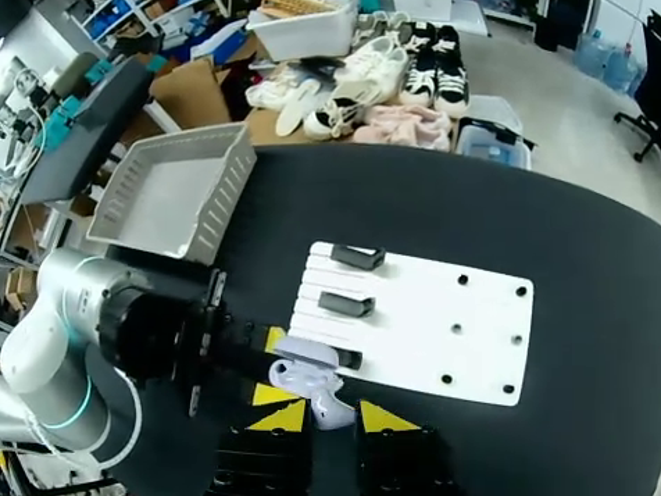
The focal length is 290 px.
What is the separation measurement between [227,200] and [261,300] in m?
0.17

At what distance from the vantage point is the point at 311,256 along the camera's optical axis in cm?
39.1

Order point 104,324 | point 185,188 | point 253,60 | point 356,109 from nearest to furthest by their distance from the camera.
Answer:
point 104,324, point 185,188, point 356,109, point 253,60

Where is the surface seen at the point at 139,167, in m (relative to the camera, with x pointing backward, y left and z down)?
(-0.563, 0.440, -0.205)

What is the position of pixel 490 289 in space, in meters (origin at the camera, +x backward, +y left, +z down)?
(-0.319, -0.197, 0.046)

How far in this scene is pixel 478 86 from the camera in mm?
1514

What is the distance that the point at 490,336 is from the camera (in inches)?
11.71

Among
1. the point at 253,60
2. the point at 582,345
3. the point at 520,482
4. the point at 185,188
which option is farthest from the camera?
the point at 253,60

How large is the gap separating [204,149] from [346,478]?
597mm

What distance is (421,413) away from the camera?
0.29 m

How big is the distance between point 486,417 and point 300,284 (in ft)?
0.97

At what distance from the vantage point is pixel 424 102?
760 millimetres

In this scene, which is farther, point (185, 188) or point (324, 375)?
point (185, 188)

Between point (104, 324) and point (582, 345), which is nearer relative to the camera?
point (104, 324)

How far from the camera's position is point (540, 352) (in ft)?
0.92

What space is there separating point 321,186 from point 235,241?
0.16 m

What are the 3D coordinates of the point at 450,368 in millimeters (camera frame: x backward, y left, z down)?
(-295, -139, 135)

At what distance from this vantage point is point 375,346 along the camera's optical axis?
0.33 metres

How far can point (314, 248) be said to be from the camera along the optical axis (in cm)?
39.5

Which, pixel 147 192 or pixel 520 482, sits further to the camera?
pixel 147 192

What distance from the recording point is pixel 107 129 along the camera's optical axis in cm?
90.0

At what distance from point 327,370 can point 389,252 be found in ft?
0.71

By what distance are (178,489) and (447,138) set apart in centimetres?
90.6
